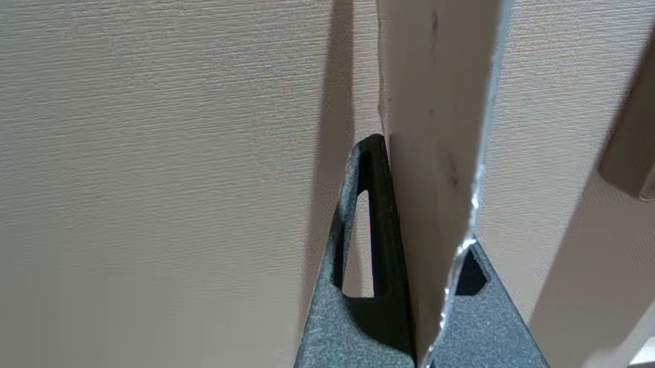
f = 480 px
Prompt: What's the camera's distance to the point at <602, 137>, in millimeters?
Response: It's roughly 183 millimeters from the lens.

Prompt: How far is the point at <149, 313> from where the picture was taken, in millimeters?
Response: Roughly 219 millimeters from the viewpoint.

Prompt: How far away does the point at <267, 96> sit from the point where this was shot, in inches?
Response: Estimated at 6.1 inches.

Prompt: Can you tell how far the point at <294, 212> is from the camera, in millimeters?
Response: It's 191 millimeters away.

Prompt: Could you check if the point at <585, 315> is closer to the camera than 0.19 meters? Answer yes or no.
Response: No.

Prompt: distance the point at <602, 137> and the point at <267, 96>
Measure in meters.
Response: 0.131 meters

